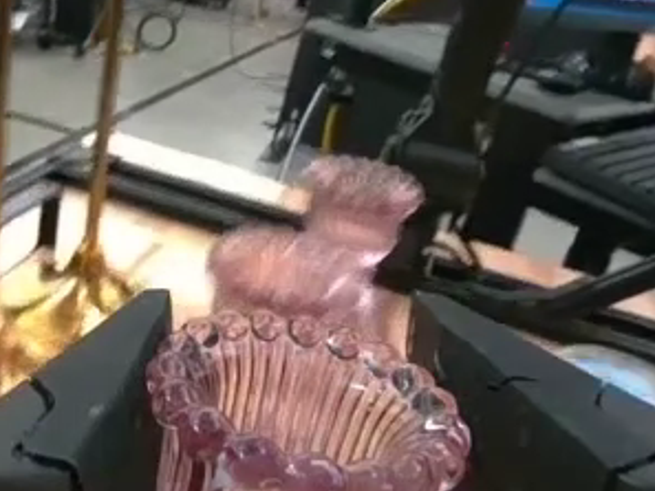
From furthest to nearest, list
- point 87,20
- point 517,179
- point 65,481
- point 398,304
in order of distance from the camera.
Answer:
point 87,20, point 517,179, point 398,304, point 65,481

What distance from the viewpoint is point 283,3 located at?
13.601 ft

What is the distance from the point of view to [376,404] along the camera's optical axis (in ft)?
0.338

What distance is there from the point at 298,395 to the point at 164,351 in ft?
0.078

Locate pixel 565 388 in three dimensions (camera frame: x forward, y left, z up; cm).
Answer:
(7.9, -2.4, -1.5)

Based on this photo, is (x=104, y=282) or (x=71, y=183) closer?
(x=104, y=282)

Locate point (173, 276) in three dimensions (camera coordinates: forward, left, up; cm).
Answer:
(57.6, 12.8, -2.5)

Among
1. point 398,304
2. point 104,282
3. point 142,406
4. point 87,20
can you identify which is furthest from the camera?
point 87,20

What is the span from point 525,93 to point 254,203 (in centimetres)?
41.2

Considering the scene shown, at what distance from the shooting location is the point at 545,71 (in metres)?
0.995

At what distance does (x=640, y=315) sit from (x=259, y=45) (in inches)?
133.25

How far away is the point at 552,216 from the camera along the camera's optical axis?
3.026 ft

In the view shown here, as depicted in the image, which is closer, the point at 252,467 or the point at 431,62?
the point at 252,467

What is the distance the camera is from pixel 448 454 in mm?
88

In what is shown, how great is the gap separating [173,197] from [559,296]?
35.9cm

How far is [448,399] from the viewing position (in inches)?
3.71

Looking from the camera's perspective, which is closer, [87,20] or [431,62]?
[431,62]

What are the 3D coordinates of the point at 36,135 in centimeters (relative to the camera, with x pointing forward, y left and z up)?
(220.8, 95.1, 35.8)

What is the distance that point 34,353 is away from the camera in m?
0.271

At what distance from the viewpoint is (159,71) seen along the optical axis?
3.112 metres

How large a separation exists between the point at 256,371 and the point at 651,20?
1116mm

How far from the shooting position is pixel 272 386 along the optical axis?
107mm

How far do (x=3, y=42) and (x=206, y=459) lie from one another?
0.156 meters
